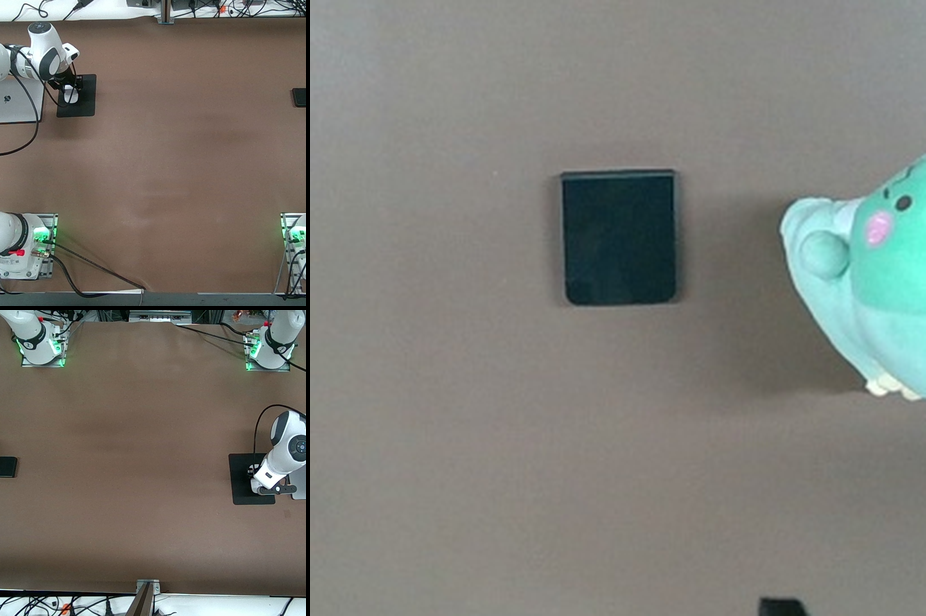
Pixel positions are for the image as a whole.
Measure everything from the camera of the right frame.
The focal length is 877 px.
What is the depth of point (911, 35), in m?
0.536
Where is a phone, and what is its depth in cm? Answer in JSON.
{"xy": [619, 235], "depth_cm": 55.5}
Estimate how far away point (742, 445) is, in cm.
58.6
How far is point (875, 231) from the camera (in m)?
0.417
